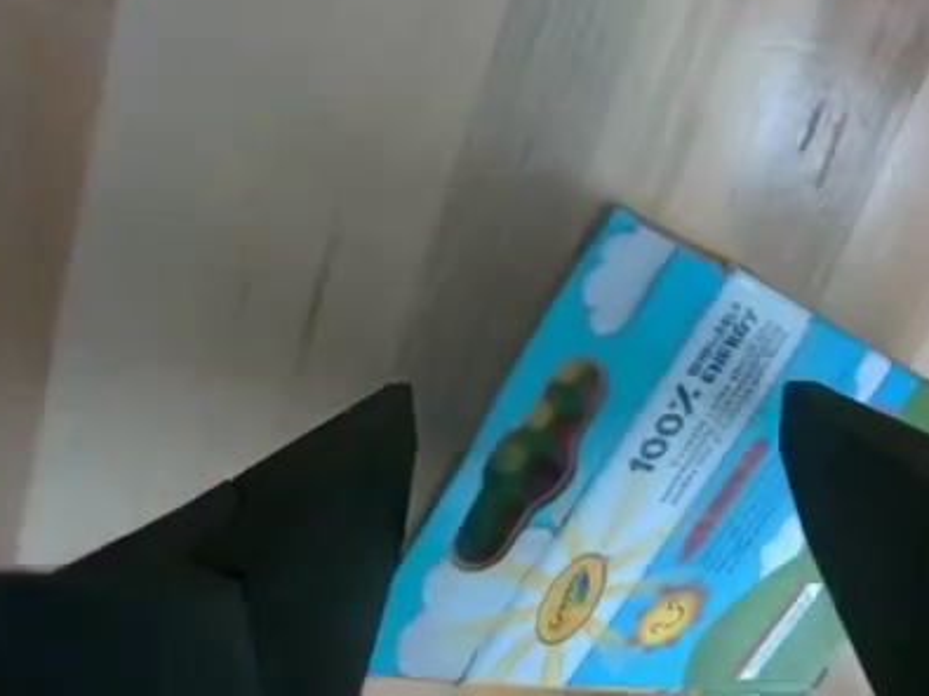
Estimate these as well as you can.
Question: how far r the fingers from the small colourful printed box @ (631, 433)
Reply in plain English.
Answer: About 2.8 cm.

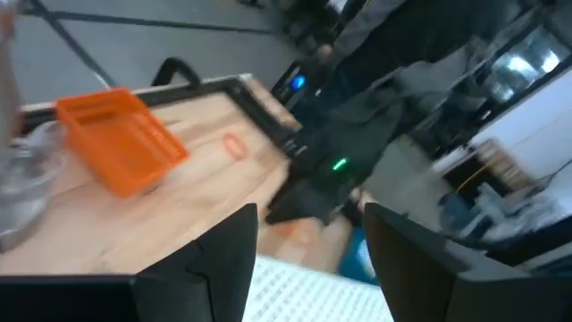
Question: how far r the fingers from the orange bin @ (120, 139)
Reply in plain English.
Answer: About 44.1 cm.

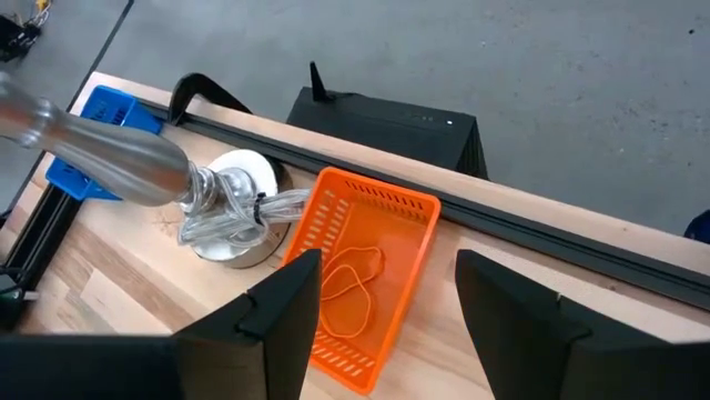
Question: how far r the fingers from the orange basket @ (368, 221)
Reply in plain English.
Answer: About 24.0 cm.

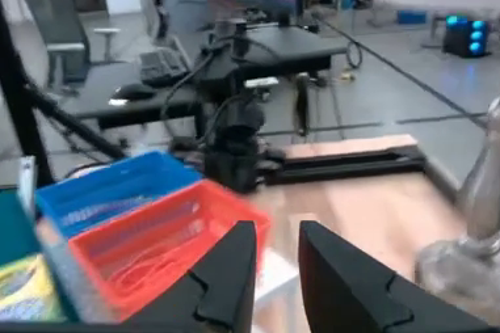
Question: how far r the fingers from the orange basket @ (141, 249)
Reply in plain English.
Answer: About 33.5 cm.

